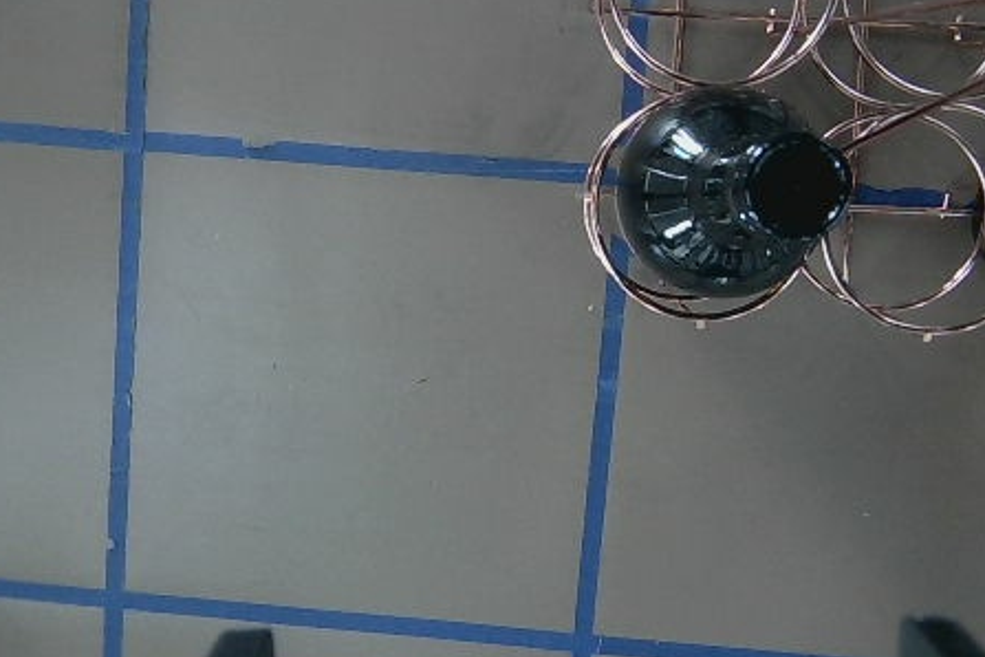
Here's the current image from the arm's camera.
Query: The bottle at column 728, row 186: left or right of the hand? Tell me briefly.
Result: From what I can see, right.
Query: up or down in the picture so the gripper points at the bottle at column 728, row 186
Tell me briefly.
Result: Direction: up.
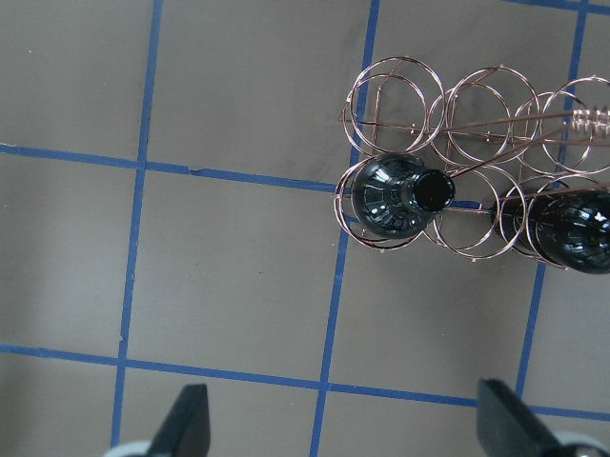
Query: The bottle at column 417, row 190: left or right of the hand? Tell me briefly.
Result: From what I can see, right.
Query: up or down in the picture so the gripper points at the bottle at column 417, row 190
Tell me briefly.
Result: Direction: up.
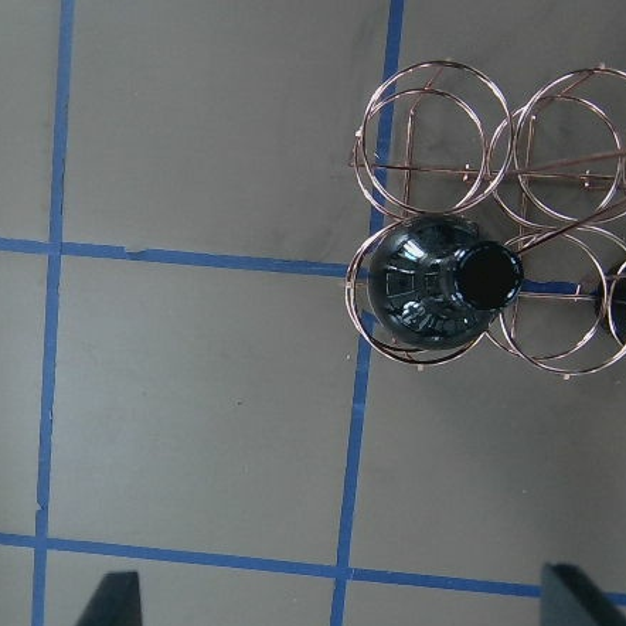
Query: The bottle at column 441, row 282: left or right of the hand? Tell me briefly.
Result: From what I can see, right.
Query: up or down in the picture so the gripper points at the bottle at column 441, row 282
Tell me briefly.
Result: Direction: up.
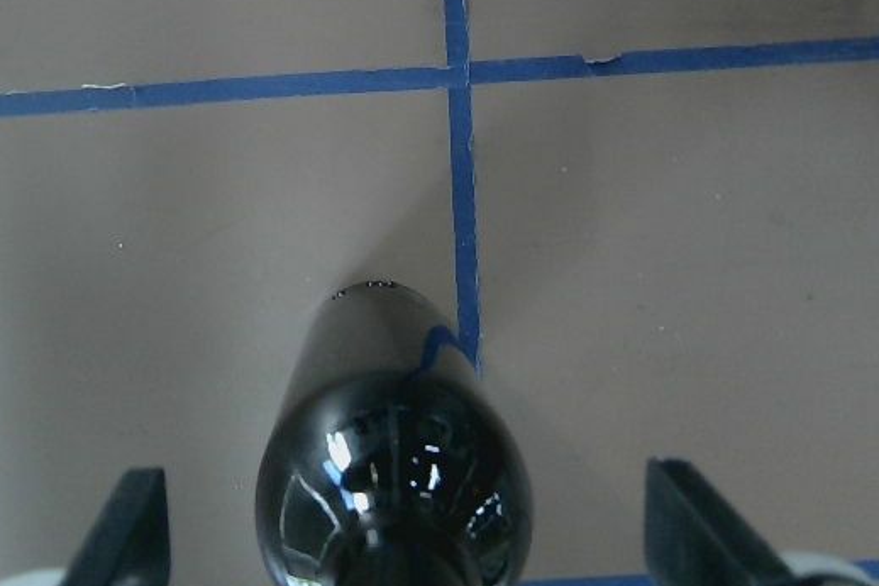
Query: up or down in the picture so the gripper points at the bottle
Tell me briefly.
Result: Direction: down.
